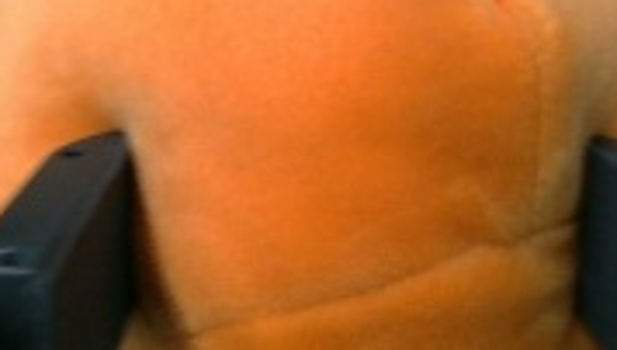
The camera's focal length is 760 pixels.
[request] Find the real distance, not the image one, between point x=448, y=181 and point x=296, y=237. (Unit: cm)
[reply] 2.0 cm
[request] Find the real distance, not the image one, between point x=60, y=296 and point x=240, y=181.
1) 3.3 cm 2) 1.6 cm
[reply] 1
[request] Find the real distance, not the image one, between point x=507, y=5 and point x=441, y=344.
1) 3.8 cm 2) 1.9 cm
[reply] 1
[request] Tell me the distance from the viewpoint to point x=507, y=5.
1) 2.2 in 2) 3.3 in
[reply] 2
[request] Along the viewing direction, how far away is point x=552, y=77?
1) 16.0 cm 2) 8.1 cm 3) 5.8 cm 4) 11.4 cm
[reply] 2
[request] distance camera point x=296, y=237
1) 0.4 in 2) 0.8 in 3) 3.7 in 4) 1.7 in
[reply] 3
